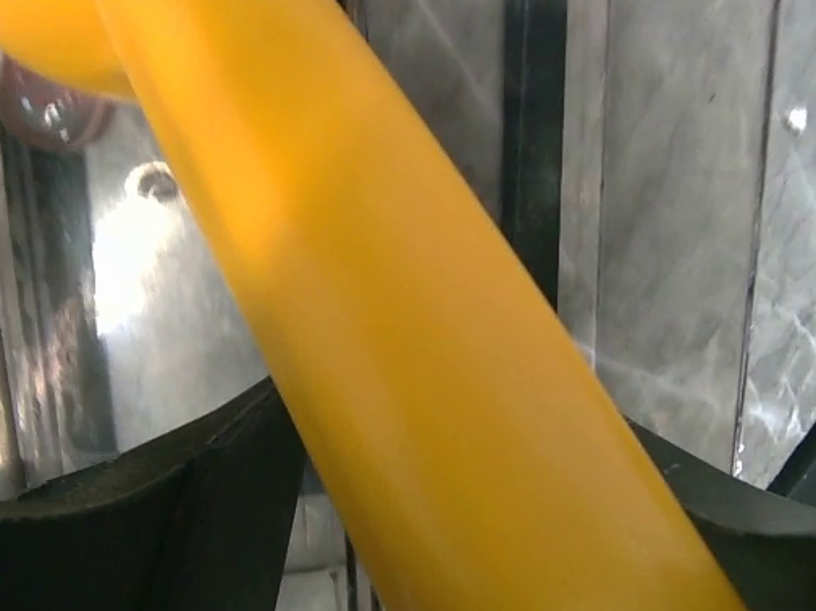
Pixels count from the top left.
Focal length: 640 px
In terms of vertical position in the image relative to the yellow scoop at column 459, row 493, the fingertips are further up.
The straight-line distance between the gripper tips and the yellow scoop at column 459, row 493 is 7.5 cm.
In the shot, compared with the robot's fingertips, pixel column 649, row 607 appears lower.
